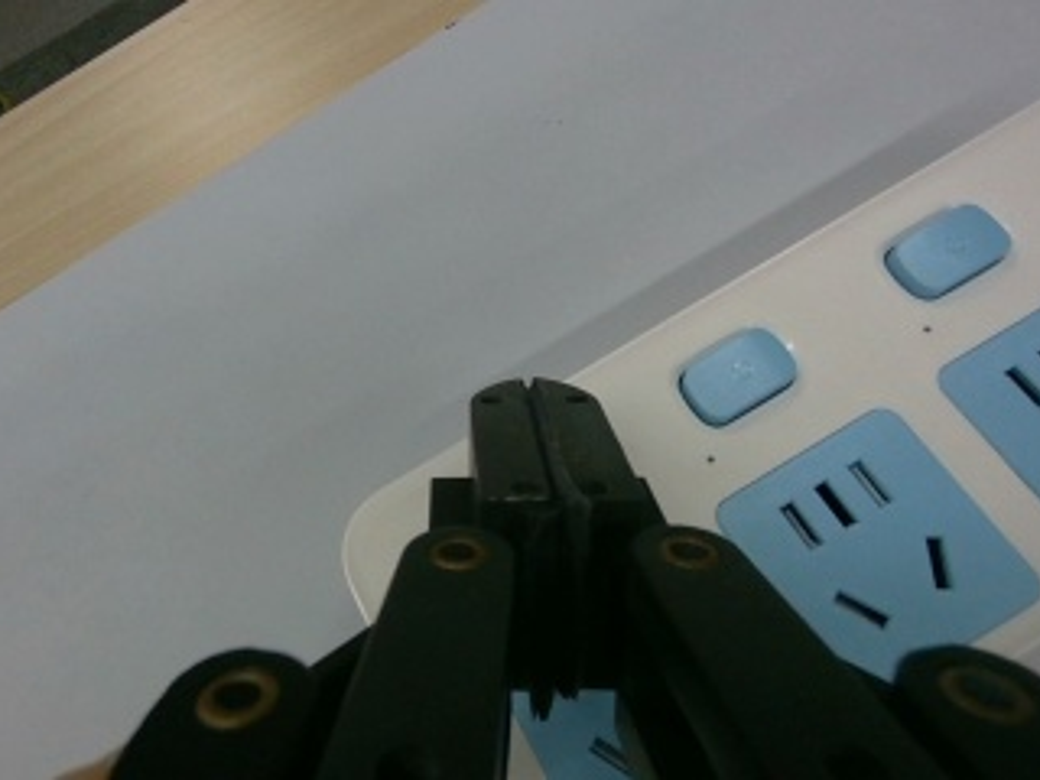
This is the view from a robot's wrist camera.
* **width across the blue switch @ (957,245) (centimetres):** 1.1
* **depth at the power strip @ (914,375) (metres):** 0.113
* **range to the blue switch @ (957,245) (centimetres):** 11.7
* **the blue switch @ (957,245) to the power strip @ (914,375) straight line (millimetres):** 24
